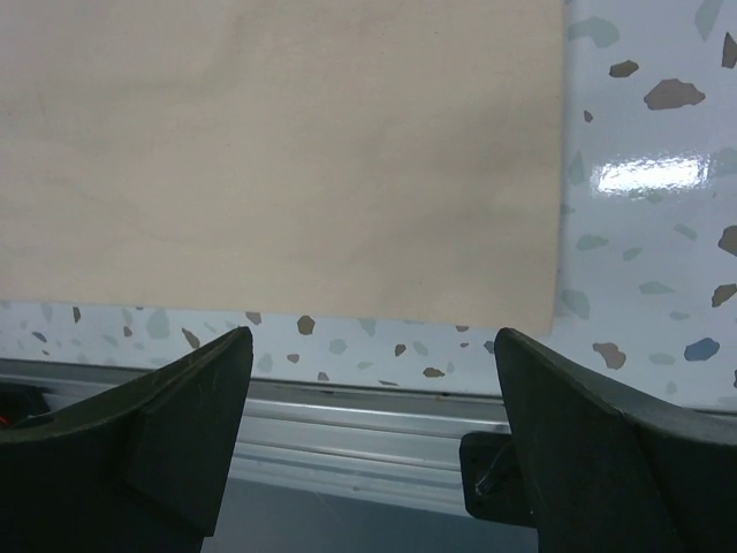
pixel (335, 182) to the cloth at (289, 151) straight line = 3 centimetres.
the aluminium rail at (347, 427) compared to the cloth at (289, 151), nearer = The cloth.
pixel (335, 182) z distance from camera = 24 centimetres.
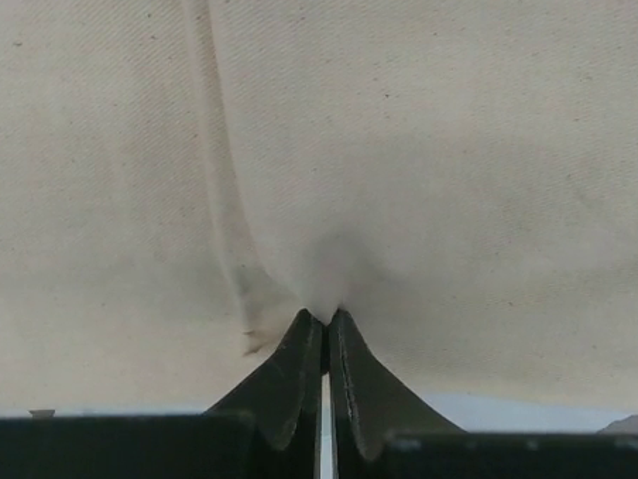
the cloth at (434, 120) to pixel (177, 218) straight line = 7 centimetres.
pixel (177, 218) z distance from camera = 14 centimetres.
